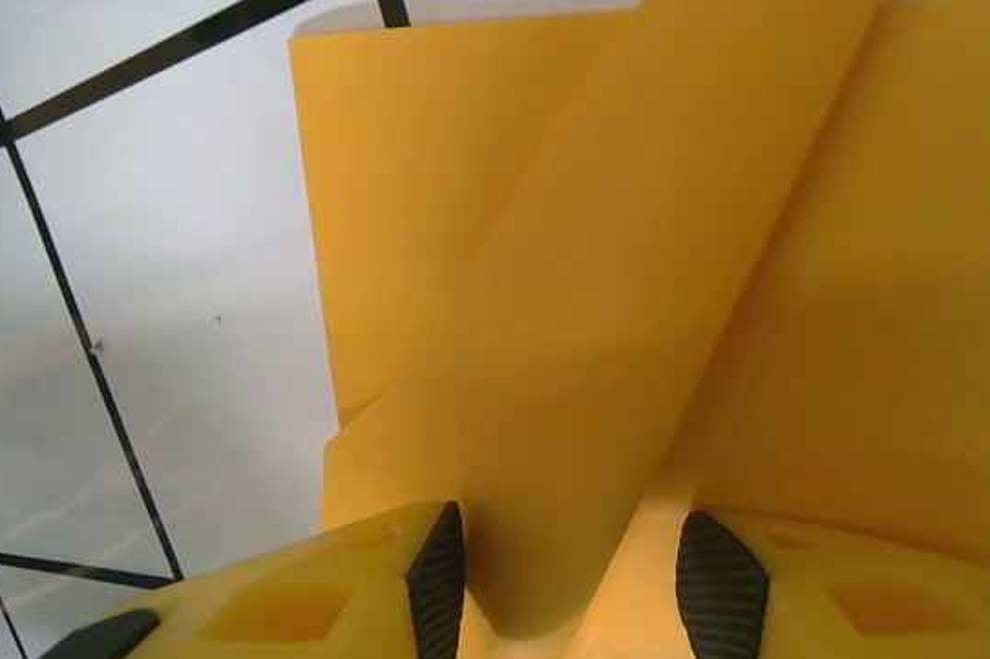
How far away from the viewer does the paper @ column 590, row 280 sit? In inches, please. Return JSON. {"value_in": 3.2}
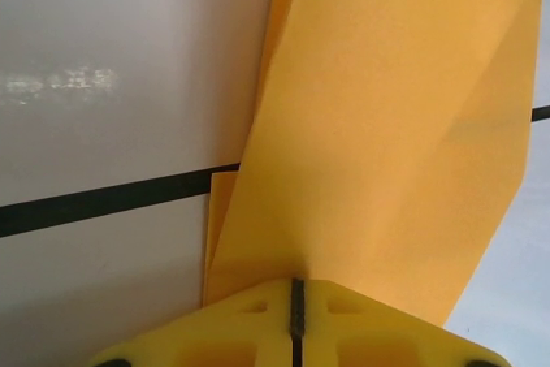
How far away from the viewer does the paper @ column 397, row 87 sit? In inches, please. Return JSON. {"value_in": 4.1}
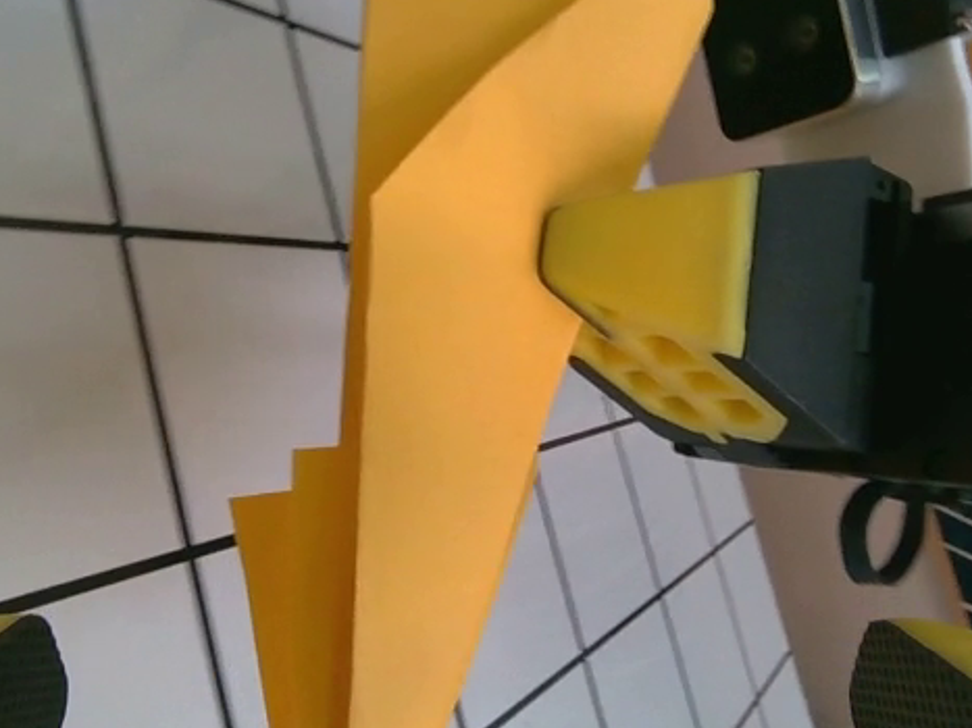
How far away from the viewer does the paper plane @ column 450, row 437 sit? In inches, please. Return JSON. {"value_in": 5.3}
